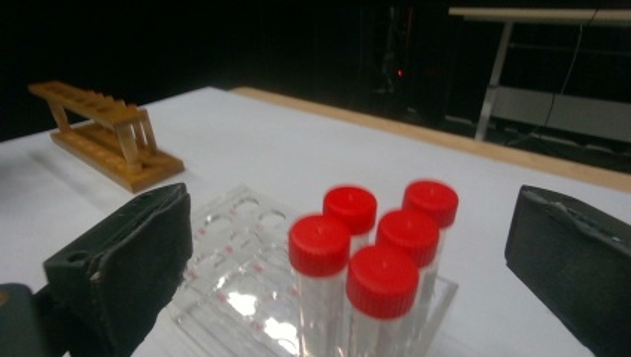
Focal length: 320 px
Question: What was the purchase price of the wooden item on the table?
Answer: Cannot be determined from the photo.

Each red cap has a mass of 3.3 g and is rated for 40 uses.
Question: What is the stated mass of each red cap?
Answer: Each red cap has a stated mass of 3.3 g.

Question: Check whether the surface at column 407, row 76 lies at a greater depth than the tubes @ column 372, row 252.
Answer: Yes

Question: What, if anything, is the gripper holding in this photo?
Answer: The gripper is open and is not holding anything.

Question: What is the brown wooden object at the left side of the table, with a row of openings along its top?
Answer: A test tube rack.

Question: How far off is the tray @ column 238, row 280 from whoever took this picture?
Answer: 0.164 m

